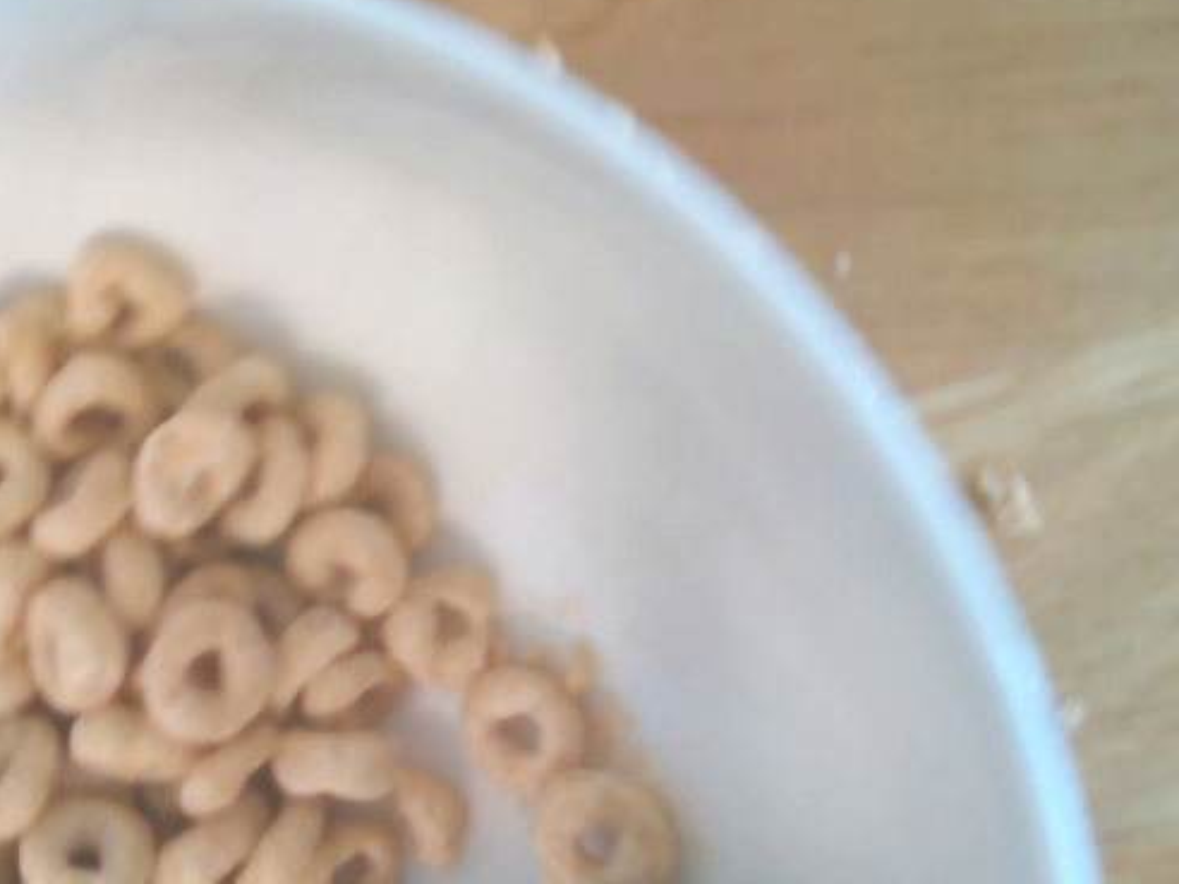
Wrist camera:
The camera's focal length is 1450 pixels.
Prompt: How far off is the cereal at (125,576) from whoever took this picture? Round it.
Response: 17 centimetres

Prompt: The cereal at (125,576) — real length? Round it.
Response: 1 centimetre

